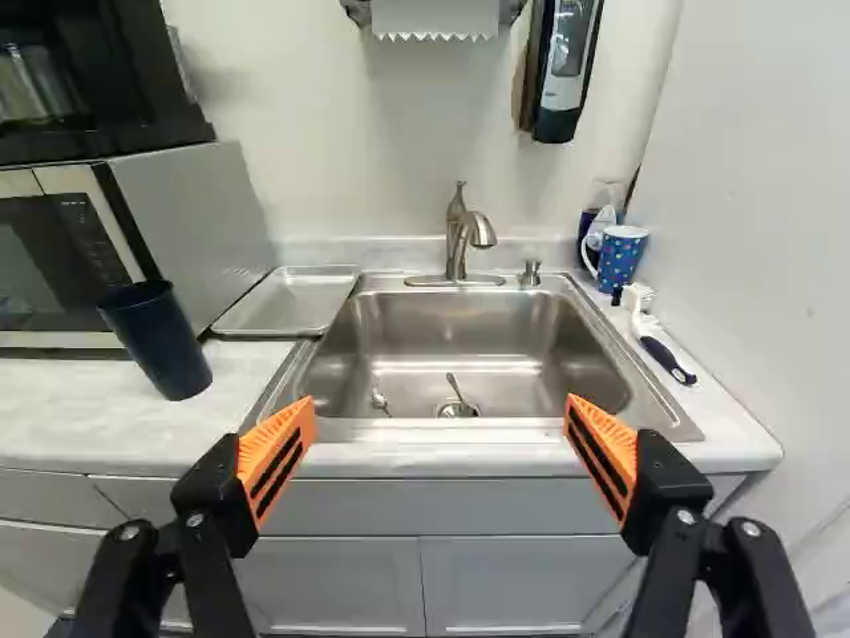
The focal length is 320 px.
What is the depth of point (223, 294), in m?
0.617
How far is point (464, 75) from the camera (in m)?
0.636
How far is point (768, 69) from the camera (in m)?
0.386
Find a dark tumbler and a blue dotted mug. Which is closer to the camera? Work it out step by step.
Dark tumbler: pixel (142, 313), depth ≈ 38.4 cm
Blue dotted mug: pixel (620, 245), depth ≈ 64.7 cm
Comparison: 38.4 < 64.7
Answer: dark tumbler
